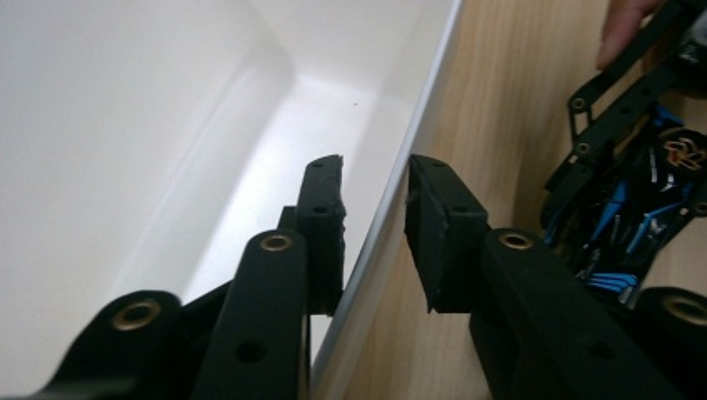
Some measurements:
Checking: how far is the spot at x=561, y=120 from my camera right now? Somewhere near 24.8 centimeters.
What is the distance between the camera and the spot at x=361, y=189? Roughly 24.1 centimeters.
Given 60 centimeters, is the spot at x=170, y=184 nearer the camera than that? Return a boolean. true
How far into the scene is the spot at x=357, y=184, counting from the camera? The spot at x=357, y=184 sits about 24.3 centimeters away.
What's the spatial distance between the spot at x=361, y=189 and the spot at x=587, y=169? roughly 12.8 centimeters
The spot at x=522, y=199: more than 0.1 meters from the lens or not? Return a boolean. true
